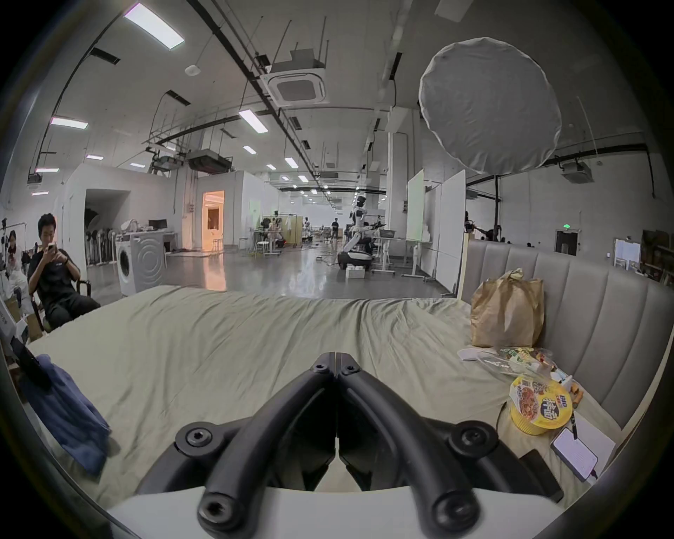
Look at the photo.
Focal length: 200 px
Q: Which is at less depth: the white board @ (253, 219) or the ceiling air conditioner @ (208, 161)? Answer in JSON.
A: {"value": "ceiling air conditioner"}
